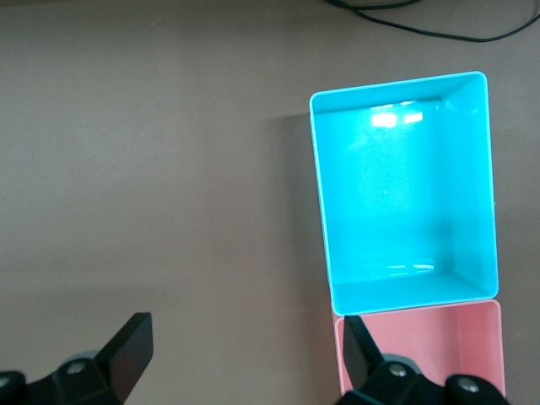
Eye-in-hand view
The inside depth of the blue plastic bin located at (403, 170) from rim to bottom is 10 cm.
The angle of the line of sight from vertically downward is 6 degrees.
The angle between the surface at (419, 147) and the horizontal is 0 degrees.
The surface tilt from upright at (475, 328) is 12 degrees.
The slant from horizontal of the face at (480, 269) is 87 degrees.
